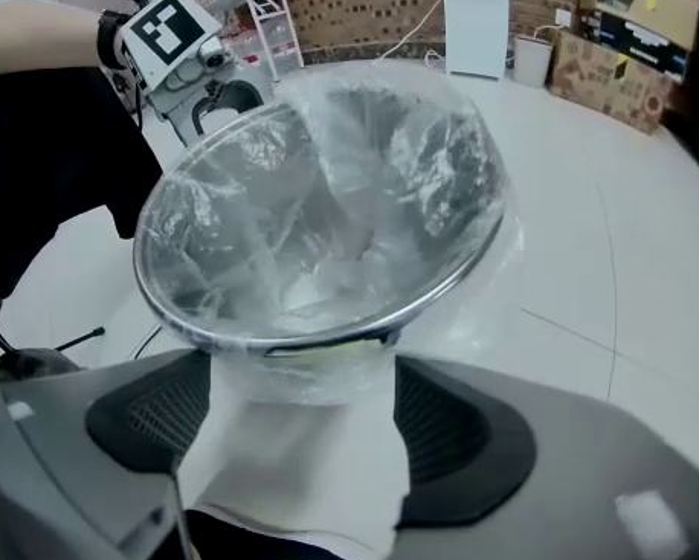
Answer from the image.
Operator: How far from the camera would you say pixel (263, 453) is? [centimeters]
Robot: about 29.4 centimeters
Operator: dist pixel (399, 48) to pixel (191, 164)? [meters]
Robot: about 1.830 meters
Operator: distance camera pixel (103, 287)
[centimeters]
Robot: about 47.7 centimeters
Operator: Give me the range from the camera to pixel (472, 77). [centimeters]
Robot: about 86.1 centimeters
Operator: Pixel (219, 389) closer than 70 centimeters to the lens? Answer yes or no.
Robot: yes
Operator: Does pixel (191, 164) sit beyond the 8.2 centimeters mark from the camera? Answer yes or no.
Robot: yes
